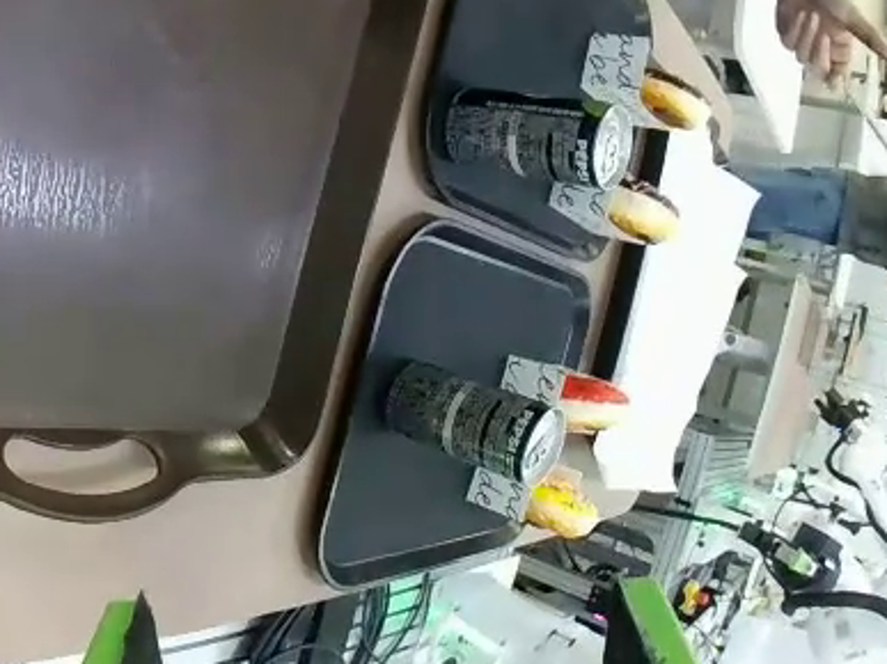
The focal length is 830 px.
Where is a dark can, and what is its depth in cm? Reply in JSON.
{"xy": [539, 140], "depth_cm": 47.1}
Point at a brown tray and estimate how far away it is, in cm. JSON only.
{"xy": [127, 97], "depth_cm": 34.3}
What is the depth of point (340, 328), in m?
0.460
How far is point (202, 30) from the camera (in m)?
0.364
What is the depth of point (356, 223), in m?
0.454
